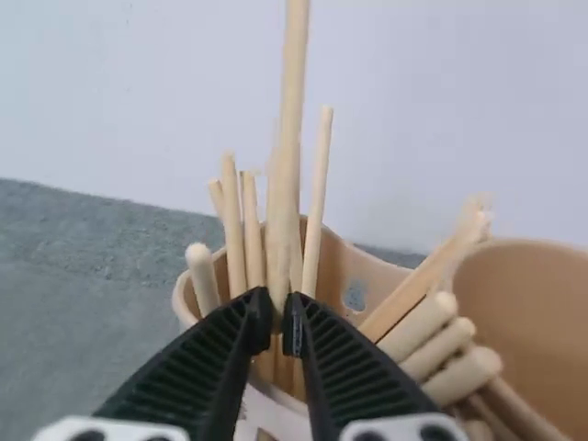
(1) Give the depth of point x=204, y=156 relative to the camera. Reply in plain English.
Solution: Its depth is about 39.6 cm.
(2) Depth reading at point x=130, y=311? Reply in plain English.
Solution: Around 29.3 cm.
(3) Please compute the straight-line distance between point x=454, y=178 and point x=12, y=419. Reply in plain English.
Solution: They're about 36.9 cm apart.
(4) What's the depth of point x=454, y=178 in this frame? Reply in plain English.
Solution: Maybe 38.0 cm.
(5) Quick one: depth of point x=150, y=319? Reply in plain English.
Solution: 29.1 cm, roughly.
(6) What's the camera depth reading for point x=12, y=419? Reply in plain English.
Solution: Looks like 23.0 cm.
